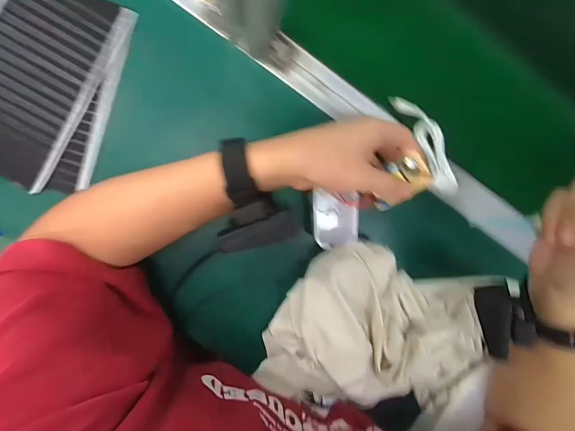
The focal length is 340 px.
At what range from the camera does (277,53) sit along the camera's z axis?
35.0 centimetres

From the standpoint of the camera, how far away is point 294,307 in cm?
35.5

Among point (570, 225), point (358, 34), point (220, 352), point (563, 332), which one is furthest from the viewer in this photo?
point (358, 34)

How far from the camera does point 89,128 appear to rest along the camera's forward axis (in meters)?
0.346

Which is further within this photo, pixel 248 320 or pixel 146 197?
pixel 248 320

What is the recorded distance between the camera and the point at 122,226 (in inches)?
11.08

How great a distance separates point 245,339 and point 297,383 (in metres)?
0.076

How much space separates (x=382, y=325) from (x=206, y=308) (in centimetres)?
18.8

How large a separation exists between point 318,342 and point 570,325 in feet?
0.696

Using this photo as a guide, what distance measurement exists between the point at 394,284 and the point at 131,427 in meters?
0.285

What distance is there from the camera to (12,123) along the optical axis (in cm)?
35.0

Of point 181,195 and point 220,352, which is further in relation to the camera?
point 220,352

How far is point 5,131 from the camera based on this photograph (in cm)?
35.0

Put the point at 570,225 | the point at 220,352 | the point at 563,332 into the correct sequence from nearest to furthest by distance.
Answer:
the point at 570,225 < the point at 563,332 < the point at 220,352

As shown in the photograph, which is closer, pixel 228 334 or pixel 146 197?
pixel 146 197

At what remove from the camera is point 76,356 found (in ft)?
0.706

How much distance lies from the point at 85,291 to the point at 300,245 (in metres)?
0.211

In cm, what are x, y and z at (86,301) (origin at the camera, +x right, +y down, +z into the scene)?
(-14.6, 6.3, 24.5)

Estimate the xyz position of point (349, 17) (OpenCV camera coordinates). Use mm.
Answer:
(81, -258, 440)

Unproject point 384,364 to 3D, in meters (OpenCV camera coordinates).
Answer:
(0.101, 0.155, 0.350)

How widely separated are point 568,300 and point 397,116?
23.3 centimetres

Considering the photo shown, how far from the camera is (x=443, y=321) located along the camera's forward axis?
39.8cm

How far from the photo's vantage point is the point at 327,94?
0.373 metres
